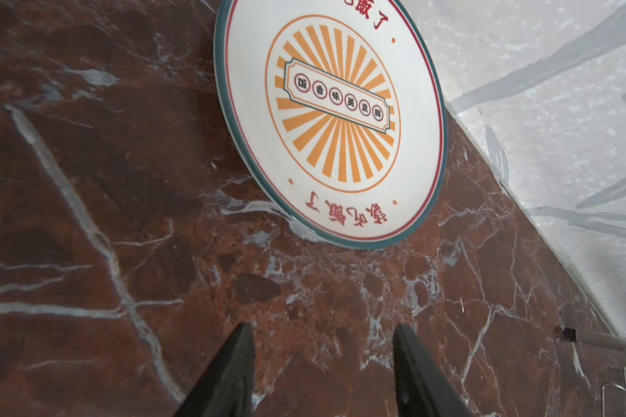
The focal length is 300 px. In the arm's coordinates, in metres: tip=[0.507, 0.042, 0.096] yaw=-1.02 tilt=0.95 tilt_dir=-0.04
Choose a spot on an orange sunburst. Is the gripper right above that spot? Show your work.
Orange sunburst: pixel (329, 95)
Where the gripper would land: (233, 308)
Gap right in the image ~ 0.058 m
Gap up in the image ~ 0.130 m
Image right, in the arm's axes = (cos(yaw), sin(yaw)) = (cos(-1.02), sin(-1.02)) = (0.523, -0.852)
Image up, in the arm's axes = (-sin(yaw), cos(yaw)) = (0.852, 0.523)
Move = gap right * image right + gap up * image up = 0.058 * (0.523, -0.852) + 0.130 * (0.852, 0.523) = (0.141, 0.019) m
Target = tip + move = (0.507, 0.042) + (0.141, 0.019) = (0.648, 0.061) m
Length of the move = sqrt(0.141**2 + 0.019**2) = 0.142 m
Lined up (within 0.02 m)? 0.142 >= 0.02, so no
